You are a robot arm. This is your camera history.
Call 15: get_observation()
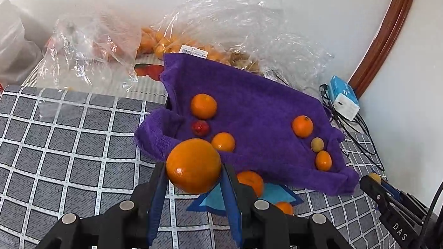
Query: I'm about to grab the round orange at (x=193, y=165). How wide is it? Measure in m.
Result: Around 0.032 m.
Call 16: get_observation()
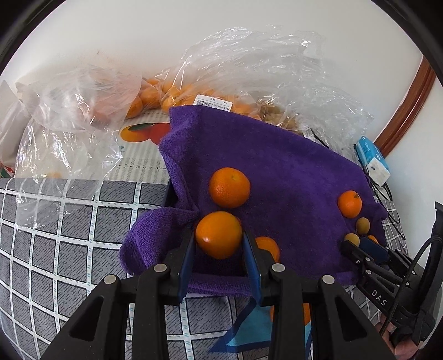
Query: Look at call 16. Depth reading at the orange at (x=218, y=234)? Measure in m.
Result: Around 0.105 m.
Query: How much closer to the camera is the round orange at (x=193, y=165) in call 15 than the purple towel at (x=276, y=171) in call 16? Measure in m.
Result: 0.111 m.
